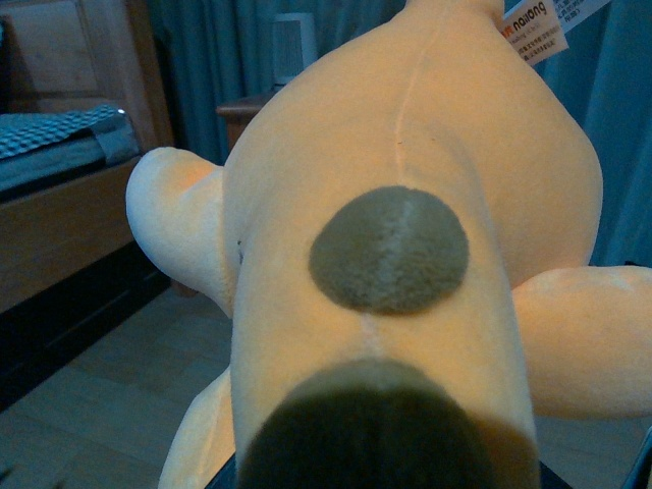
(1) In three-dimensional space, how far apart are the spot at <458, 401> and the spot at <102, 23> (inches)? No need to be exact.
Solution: 43
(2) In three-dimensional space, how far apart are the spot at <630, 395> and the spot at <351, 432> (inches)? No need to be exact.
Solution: 3
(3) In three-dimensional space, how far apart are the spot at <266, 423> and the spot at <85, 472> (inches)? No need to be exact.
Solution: 34
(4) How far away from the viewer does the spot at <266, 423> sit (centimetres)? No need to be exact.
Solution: 6
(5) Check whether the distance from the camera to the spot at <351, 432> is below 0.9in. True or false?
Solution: false
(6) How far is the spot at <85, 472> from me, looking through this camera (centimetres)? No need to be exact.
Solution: 72
